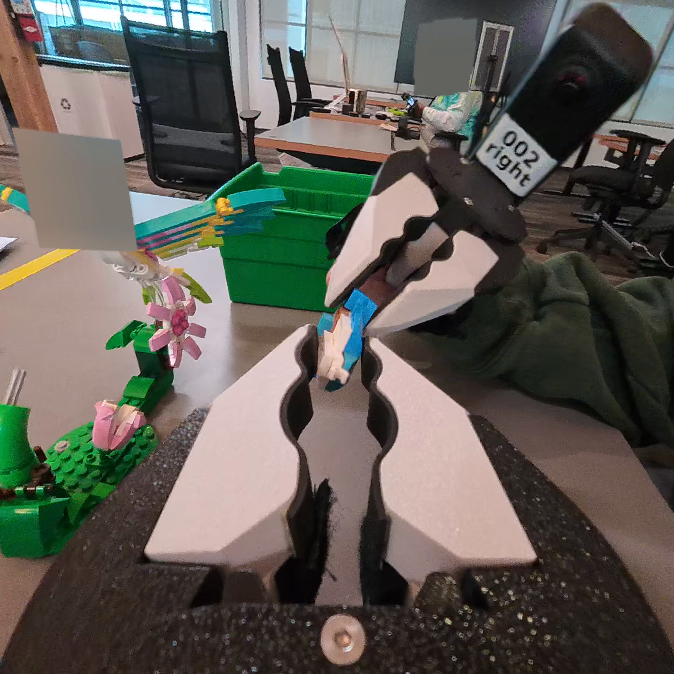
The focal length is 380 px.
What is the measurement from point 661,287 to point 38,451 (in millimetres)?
446

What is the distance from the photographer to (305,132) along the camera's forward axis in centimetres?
197.3

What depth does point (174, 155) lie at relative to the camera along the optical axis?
2057 mm

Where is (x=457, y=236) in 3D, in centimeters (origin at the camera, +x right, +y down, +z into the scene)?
(6.1, -4.9, 19.8)

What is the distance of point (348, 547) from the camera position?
0.196 meters

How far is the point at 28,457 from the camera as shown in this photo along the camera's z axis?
0.166 meters

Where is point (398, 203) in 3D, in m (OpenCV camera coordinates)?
(0.030, -0.063, 0.190)

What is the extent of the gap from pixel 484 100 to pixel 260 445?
3064 mm

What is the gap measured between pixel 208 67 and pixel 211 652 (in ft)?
7.247

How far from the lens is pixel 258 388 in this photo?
0.101m

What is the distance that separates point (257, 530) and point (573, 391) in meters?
0.317

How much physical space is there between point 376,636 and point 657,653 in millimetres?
39

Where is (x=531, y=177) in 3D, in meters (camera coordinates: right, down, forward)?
(0.113, -0.090, 0.230)

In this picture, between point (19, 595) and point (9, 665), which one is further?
point (19, 595)

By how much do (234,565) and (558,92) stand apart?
24.0 centimetres

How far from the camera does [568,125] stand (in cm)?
20.2

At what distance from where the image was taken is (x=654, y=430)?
29.2 cm

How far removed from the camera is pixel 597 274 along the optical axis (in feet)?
0.961

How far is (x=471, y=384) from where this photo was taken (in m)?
0.334
